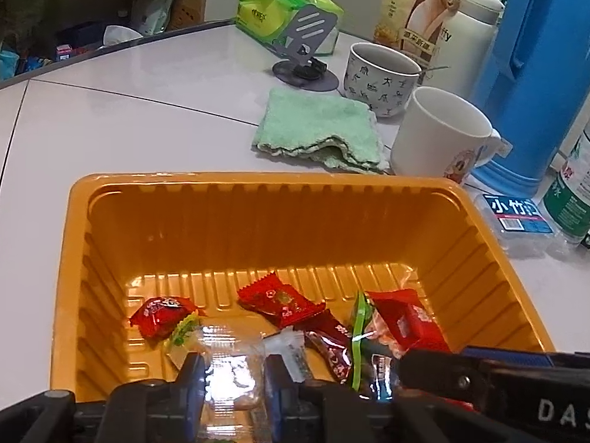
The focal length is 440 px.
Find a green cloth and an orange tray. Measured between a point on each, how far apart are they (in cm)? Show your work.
Green cloth: at (328, 129), depth ≈ 39.6 cm
Orange tray: at (194, 236), depth ≈ 27.8 cm
Offset across the image ≈ 15.5 cm
Depth offset = 39.6 - 27.8 = 11.8 cm
Straight-line distance = sqrt(offset across the image^2 + depth offset^2) = sqrt(15.5^2 + 11.8^2) = 19.5 cm
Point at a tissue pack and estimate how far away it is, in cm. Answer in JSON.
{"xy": [263, 17], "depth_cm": 55.6}
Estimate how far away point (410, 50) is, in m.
0.540
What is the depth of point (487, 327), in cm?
25.3
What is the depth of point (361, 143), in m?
0.392
